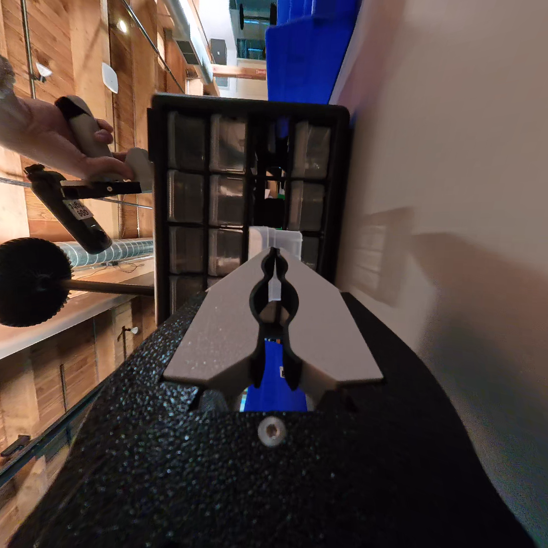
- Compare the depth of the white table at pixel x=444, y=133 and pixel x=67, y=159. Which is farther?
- Farther: pixel x=67, y=159
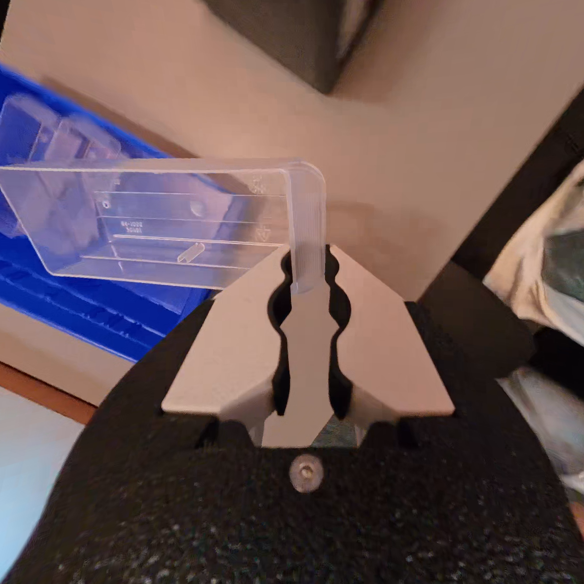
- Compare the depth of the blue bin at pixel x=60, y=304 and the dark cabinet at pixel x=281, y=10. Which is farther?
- Farther: the blue bin
